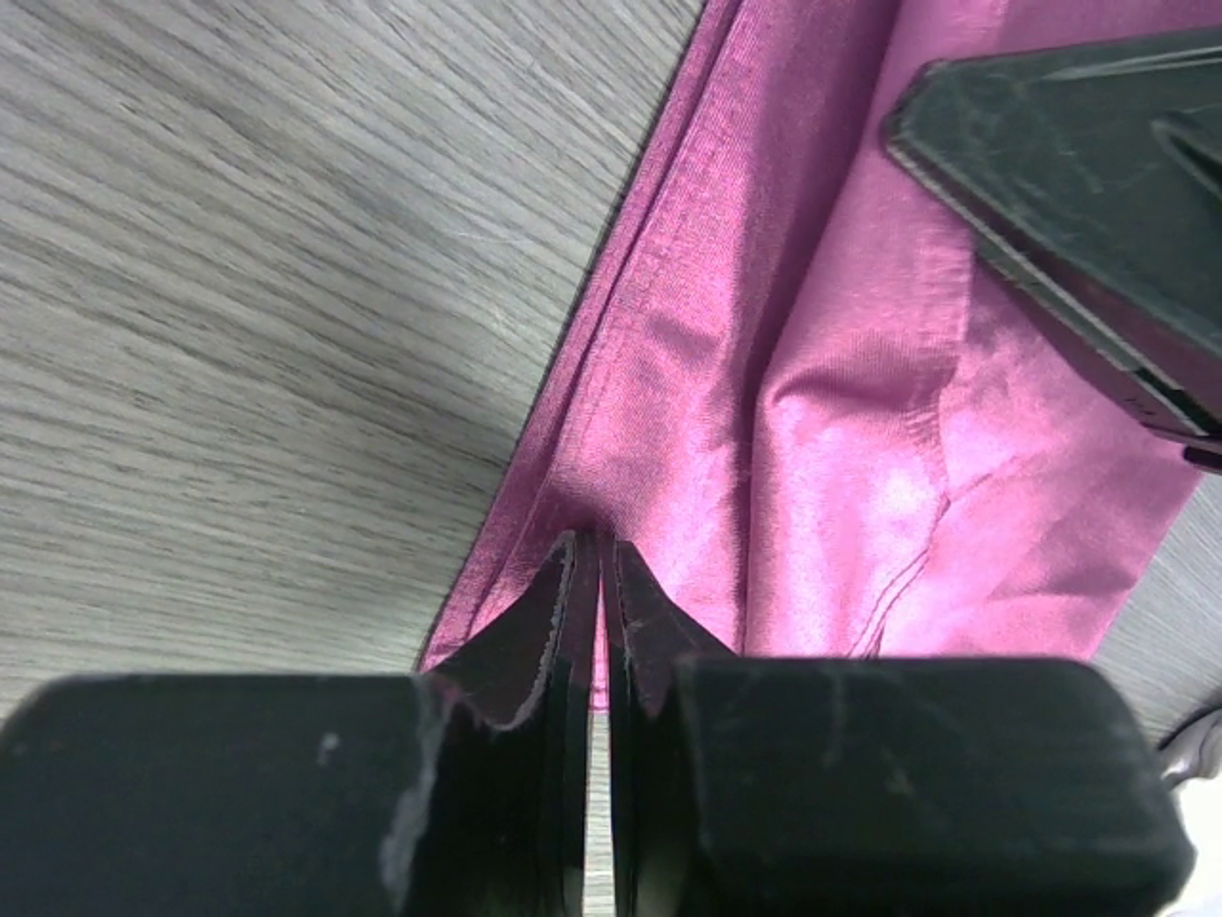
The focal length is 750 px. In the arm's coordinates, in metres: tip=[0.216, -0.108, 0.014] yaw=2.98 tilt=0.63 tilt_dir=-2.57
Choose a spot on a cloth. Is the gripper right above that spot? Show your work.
Cloth: at (799, 400)
Going straight down, the gripper lands at: (585, 543)
Offset right in the image ≈ 0.044 m
Offset up in the image ≈ 0.026 m
Image right, in the arm's axes = (cos(yaw), sin(yaw)) = (cos(2.98), sin(2.98)) = (-0.987, 0.161)
Image up, in the arm's axes = (-sin(yaw), cos(yaw)) = (-0.161, -0.987)
Move = offset right × image right + offset up × image up = 0.044 × (-0.987, 0.161) + 0.026 × (-0.161, -0.987) = (-0.048, -0.019) m
Goal = tip + move = (0.216, -0.108) + (-0.048, -0.019) = (0.168, -0.127) m
Length of the move = √((-0.048)² + (-0.019)²) = 0.052 m
Lined up (within 0.02 m)? 0.052 ≥ 0.02, so no
